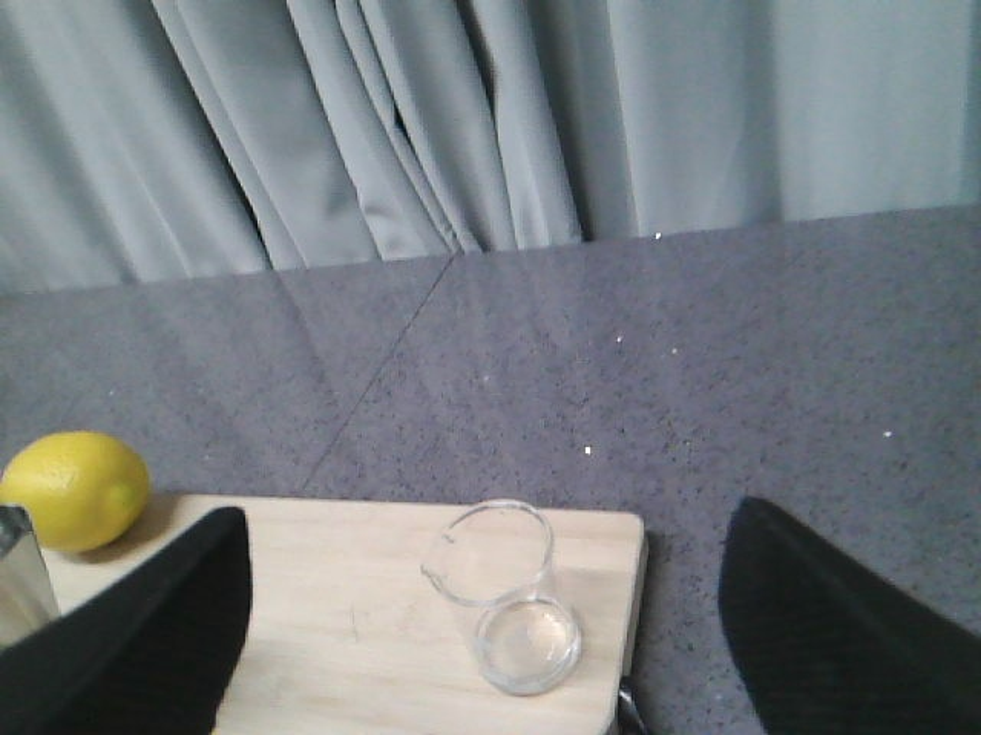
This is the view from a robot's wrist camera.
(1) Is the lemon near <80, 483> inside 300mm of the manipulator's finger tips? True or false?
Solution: False.
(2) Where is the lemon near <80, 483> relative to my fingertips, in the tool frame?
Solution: Left: 218mm, down: 136mm and forward: 257mm.
